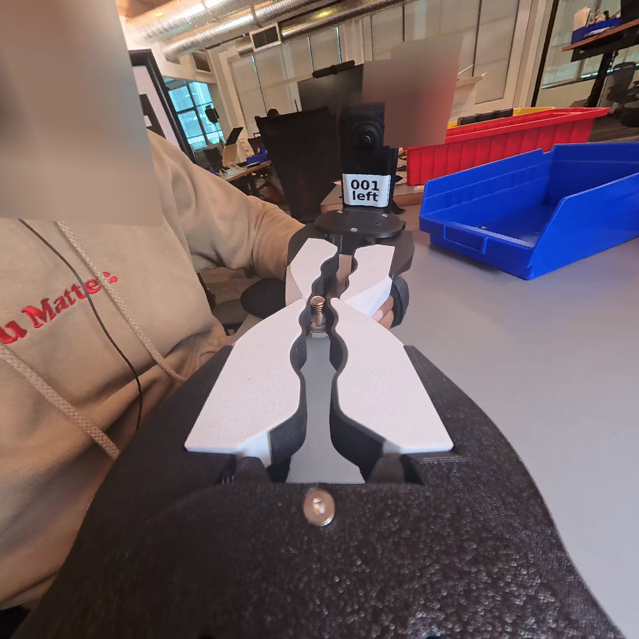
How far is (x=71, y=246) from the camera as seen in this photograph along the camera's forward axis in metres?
0.236

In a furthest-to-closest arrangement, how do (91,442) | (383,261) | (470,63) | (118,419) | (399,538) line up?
(470,63), (118,419), (91,442), (383,261), (399,538)

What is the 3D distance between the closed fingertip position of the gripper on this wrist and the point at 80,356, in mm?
217

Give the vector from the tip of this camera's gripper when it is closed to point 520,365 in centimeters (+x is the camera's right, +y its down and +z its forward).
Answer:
(18.0, 4.9, 9.6)

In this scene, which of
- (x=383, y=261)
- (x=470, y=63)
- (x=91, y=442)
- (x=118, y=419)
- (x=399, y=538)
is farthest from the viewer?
(x=470, y=63)

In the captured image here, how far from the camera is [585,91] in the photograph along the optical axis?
413.4 centimetres

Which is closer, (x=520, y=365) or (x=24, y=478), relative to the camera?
(x=24, y=478)

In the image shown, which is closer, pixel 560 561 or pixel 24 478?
pixel 560 561

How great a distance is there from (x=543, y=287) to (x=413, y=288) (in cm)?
14.8

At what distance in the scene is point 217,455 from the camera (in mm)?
62

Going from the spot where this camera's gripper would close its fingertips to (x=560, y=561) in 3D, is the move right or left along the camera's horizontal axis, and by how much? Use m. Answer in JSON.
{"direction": "right", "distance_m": 0.042}

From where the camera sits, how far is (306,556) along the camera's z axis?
44mm

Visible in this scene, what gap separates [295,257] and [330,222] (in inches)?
2.28

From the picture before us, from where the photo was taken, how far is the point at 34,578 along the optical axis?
211mm

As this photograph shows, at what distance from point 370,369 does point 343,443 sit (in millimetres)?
24

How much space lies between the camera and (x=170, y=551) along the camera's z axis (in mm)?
44

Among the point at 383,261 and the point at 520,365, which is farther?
the point at 520,365

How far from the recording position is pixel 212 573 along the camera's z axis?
42 mm

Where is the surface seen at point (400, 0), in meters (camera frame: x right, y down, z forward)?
(1.359, -5.378, 4.515)

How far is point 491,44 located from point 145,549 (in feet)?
24.660

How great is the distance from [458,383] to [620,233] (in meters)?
0.336

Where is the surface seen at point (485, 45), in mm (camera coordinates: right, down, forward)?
(2973, -4915, 4814)

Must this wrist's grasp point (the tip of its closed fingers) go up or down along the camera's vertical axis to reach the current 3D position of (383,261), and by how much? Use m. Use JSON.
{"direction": "up", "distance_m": 0.031}

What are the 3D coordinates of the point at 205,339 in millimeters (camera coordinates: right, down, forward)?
(-160, 28, 377)

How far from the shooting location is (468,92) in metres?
1.103

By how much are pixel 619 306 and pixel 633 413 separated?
0.147m

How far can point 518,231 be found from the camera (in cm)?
45.6
